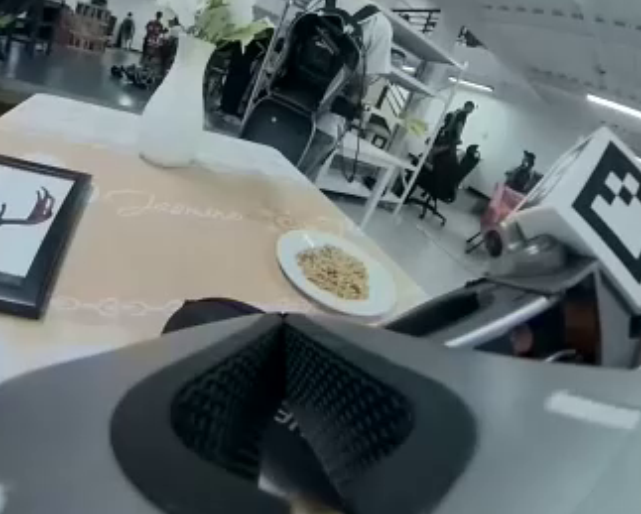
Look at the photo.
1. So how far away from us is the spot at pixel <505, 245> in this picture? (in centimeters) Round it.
17 cm
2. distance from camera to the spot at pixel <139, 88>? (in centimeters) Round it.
281 cm
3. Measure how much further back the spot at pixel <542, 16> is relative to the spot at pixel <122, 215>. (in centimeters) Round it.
217 cm
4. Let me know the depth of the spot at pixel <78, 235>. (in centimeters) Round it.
22 cm
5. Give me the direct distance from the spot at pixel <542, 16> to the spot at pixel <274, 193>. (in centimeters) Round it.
431 cm
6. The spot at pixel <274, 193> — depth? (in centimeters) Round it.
50 cm
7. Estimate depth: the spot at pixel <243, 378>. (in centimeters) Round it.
9 cm
